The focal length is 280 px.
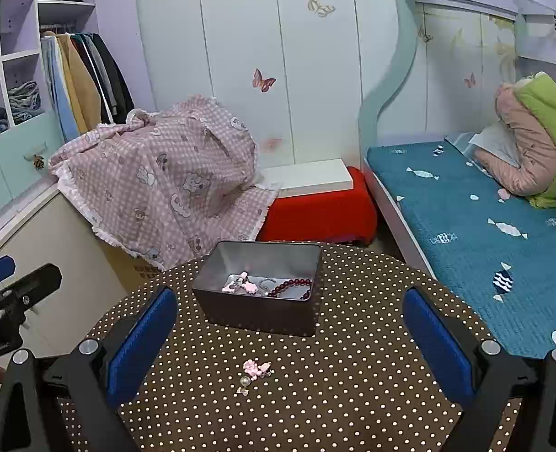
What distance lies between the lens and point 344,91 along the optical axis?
135.4 centimetres

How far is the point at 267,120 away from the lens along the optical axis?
57.55 inches

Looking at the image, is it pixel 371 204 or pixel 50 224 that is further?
pixel 371 204

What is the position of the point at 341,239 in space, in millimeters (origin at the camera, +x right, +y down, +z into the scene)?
(331, 69, 1445)

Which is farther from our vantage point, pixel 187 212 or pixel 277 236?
pixel 277 236

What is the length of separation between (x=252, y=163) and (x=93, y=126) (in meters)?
0.770

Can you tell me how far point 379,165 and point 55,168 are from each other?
1.476 meters

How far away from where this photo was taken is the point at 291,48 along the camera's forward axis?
1.241 metres

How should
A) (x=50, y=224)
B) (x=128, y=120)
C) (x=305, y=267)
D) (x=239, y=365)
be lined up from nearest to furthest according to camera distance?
(x=239, y=365)
(x=305, y=267)
(x=50, y=224)
(x=128, y=120)

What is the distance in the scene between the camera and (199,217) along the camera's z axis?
1.083m

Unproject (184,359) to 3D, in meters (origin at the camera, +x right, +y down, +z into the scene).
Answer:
(-0.117, 0.166, 0.309)

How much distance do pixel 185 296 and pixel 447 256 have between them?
0.733 metres

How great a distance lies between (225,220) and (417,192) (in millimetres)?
854

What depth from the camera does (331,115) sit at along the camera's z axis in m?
1.433

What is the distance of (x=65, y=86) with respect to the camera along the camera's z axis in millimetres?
829

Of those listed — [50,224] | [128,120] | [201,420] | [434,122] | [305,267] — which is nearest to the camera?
[201,420]

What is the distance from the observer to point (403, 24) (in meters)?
1.096

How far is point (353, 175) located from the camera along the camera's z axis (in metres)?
1.464

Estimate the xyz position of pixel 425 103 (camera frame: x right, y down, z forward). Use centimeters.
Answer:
(83.5, -68.8, 134.1)

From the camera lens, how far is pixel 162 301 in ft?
0.339

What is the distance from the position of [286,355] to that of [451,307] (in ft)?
0.703

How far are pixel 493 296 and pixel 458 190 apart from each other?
596mm

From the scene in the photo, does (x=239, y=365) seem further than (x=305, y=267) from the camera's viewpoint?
No
